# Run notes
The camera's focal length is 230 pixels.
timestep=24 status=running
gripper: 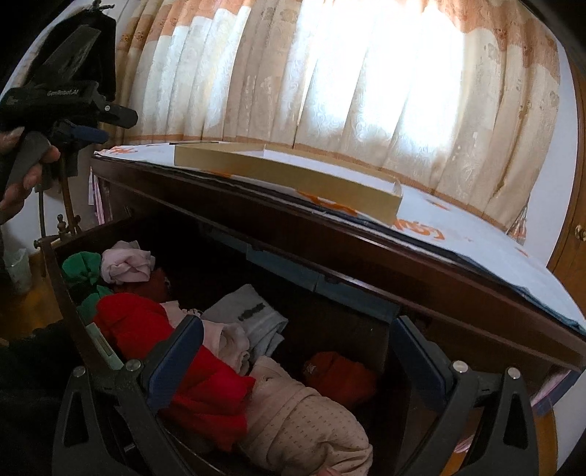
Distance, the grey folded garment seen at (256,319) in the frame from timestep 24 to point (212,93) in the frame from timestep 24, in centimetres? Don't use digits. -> ninety-five centimetres
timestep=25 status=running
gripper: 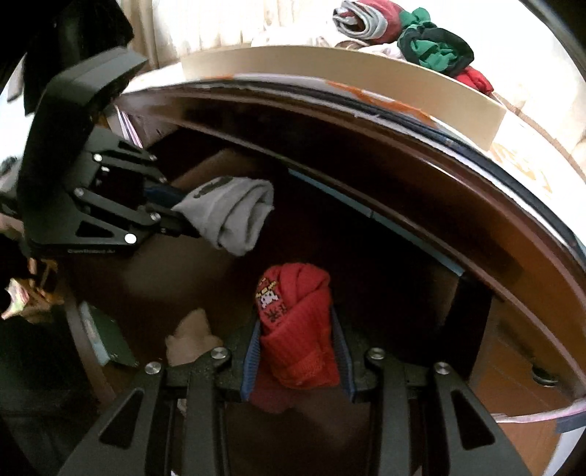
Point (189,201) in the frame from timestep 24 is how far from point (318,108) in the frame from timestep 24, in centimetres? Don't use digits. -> sixty-one centimetres
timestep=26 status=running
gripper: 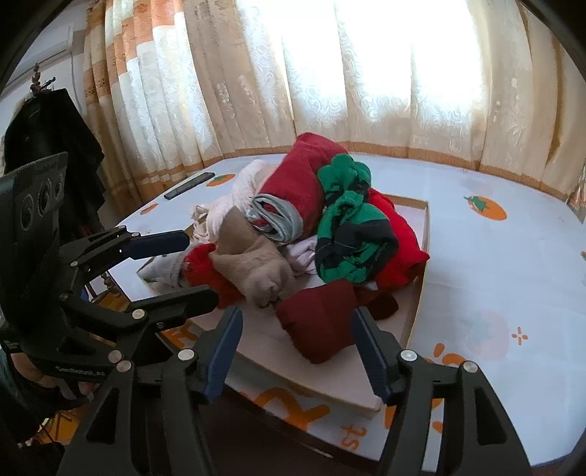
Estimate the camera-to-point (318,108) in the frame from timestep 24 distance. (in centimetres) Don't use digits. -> sixty-four centimetres
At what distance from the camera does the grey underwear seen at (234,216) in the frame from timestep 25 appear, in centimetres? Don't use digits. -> sixteen centimetres
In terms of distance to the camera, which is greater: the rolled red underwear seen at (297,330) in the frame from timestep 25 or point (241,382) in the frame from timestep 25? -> the rolled red underwear seen at (297,330) in the frame from timestep 25
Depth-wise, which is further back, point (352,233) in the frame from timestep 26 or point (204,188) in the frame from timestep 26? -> point (204,188) in the frame from timestep 26
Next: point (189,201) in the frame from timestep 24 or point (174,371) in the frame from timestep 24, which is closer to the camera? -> point (174,371) in the frame from timestep 24
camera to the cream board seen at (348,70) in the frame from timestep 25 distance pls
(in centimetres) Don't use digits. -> eleven centimetres
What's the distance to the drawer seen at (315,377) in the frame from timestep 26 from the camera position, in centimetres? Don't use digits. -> sixteen centimetres
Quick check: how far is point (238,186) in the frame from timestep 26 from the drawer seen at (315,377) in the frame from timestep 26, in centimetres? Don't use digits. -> thirty centimetres
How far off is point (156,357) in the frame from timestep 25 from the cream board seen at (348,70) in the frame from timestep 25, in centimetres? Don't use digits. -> twenty-nine centimetres
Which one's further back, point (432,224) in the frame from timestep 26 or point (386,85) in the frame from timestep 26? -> point (386,85) in the frame from timestep 26
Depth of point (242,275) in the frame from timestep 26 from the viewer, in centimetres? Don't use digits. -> eighteen centimetres
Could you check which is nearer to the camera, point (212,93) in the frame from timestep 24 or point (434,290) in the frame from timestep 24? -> point (434,290) in the frame from timestep 24
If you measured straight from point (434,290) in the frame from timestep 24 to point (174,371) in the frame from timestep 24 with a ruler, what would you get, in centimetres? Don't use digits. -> twenty centimetres
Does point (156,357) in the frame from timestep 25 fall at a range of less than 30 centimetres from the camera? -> yes
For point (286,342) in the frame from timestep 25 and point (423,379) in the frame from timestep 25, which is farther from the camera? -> point (286,342) in the frame from timestep 25
